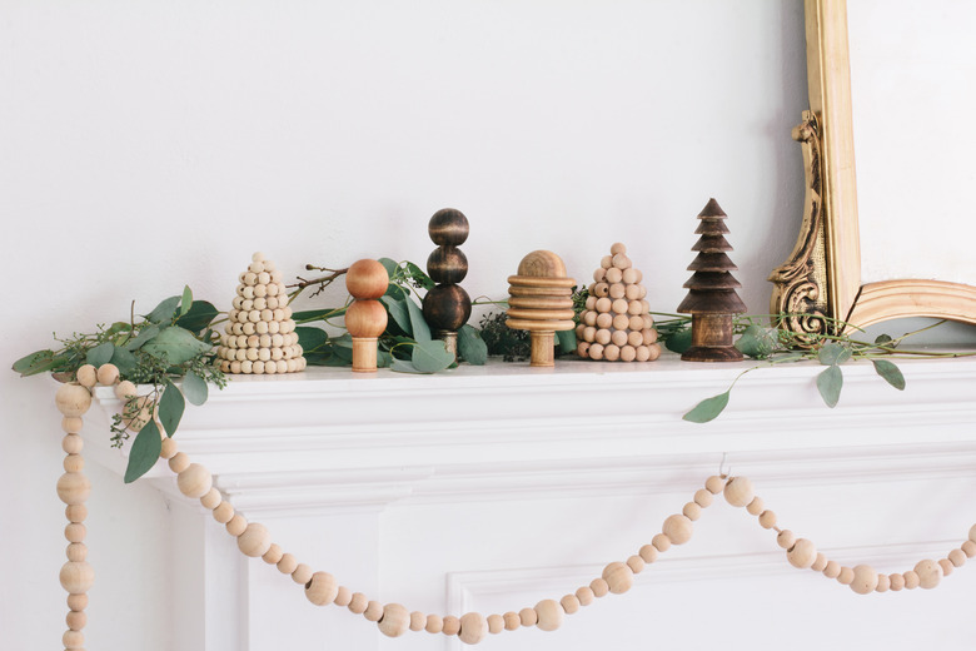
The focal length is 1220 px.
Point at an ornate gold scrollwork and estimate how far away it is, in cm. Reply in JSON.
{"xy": [806, 251], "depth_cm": 139.5}
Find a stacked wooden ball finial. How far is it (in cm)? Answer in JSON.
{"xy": [447, 277], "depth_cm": 123.9}
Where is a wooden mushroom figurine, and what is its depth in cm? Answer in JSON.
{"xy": [541, 303], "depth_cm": 120.9}
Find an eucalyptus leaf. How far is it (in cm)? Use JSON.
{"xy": [175, 346], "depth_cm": 113.5}
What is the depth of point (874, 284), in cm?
140.0
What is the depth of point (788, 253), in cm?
145.1
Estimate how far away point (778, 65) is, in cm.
144.0
